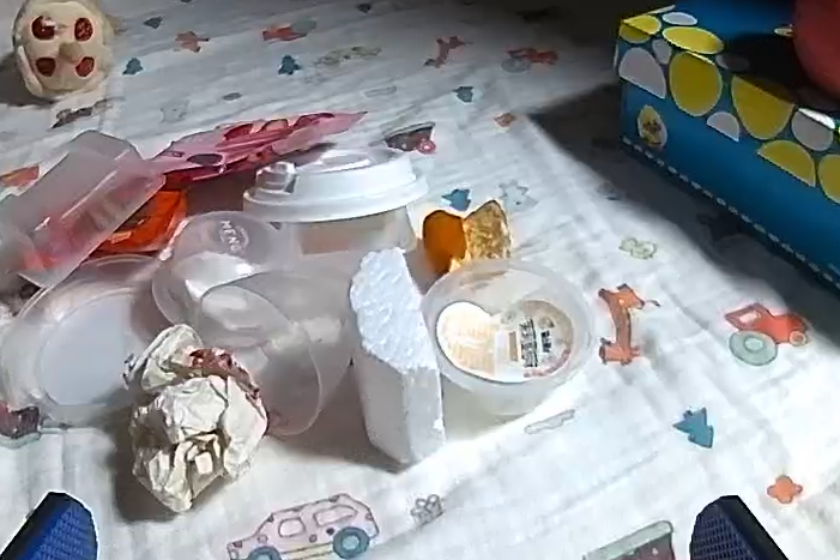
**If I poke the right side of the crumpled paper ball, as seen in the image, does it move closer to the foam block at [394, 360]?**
no

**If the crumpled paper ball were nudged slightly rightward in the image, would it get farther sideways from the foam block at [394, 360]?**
no

